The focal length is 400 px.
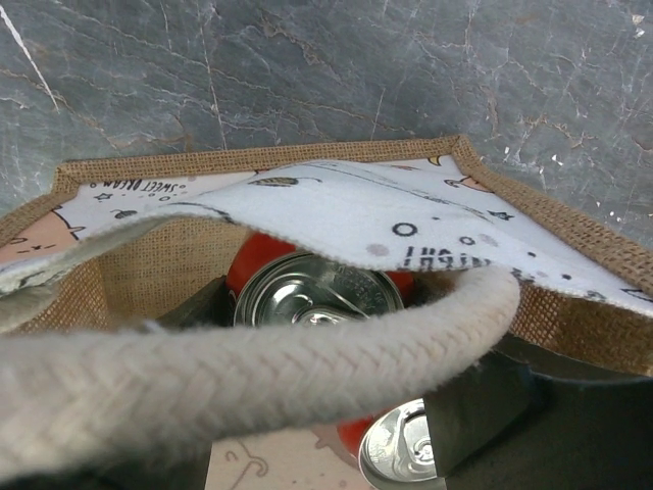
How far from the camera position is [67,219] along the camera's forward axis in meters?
0.172

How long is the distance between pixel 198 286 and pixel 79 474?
0.215 m

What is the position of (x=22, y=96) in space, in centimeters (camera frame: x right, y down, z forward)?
(-14.7, -7.3, 19.2)

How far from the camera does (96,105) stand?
19.7 cm

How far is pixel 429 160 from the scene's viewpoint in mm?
214

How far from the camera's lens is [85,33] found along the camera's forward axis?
7.28 inches

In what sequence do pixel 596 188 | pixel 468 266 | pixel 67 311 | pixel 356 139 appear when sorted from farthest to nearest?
pixel 596 188
pixel 356 139
pixel 67 311
pixel 468 266

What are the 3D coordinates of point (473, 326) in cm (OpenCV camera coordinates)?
(2.8, 1.5, 7.5)

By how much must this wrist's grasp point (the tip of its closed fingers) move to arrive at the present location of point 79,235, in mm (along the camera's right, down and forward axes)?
(-98, -21, 11)

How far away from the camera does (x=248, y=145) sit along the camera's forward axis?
0.213 m

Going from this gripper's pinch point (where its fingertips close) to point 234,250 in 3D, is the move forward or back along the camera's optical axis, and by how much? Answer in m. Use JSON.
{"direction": "forward", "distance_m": 0.083}

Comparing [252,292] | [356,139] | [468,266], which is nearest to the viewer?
[468,266]

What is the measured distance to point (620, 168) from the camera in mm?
243

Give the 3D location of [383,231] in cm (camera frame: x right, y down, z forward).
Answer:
(1.3, -0.3, 9.0)

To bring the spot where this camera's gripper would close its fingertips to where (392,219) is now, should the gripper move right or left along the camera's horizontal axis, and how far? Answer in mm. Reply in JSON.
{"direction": "right", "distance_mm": 18}

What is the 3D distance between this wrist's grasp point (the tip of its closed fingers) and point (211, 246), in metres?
0.104

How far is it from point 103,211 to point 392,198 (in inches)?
5.65

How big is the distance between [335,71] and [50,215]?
150 mm

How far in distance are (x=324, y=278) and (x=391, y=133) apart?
0.420 ft

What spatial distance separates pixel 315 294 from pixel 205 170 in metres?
0.122

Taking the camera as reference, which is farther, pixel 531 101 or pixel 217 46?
pixel 531 101

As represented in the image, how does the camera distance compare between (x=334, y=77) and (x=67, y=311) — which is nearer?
(x=67, y=311)

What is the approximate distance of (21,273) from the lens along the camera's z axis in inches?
4.78

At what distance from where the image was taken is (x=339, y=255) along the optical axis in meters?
0.080

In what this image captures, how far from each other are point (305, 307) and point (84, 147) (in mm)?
161

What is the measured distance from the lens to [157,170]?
0.685 ft
